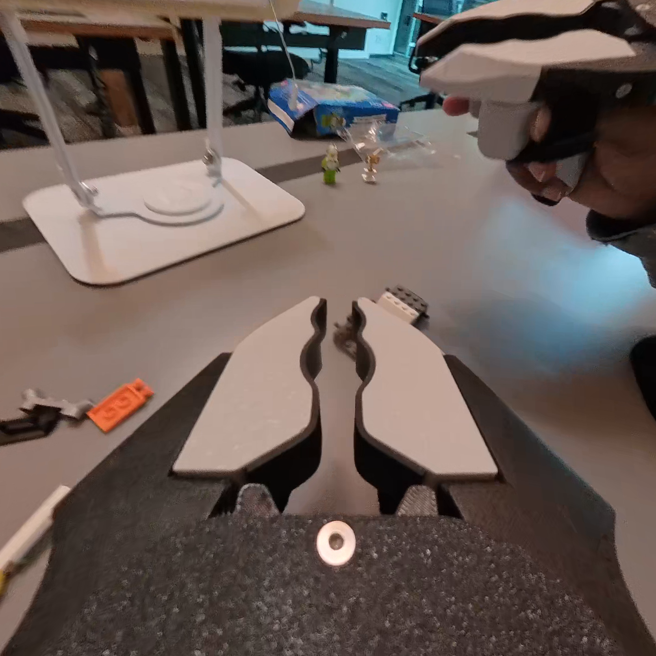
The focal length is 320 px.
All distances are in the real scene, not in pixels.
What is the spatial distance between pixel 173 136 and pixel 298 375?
50.5cm

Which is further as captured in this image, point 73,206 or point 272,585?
point 73,206

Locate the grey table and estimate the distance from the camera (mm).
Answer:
[495,273], 322 mm

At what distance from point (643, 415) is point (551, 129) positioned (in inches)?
8.33

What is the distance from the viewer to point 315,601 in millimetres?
44

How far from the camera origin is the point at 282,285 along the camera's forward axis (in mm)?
274

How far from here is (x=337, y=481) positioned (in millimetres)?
174

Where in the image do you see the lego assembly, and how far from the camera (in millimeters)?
(401, 306), 251 millimeters

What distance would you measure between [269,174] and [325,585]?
44.1 centimetres

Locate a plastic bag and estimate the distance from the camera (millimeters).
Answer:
[393, 142], 511 millimeters

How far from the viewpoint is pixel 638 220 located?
0.208 m

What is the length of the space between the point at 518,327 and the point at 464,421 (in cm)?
24.1

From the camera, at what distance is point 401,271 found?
305mm

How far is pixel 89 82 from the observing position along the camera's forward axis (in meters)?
2.663

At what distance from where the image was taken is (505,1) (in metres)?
0.169

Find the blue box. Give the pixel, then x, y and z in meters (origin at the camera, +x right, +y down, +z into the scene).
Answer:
(332, 110), at (0.008, -0.343, 0.496)

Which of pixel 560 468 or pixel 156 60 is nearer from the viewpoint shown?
pixel 560 468

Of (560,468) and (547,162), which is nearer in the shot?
(560,468)

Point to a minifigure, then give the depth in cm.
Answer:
(330, 163), 39.6 cm

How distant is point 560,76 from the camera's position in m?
0.138

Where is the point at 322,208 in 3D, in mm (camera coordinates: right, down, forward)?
(-6, -140, 369)

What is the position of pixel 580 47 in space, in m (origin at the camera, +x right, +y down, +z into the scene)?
(0.118, -0.131, 0.141)
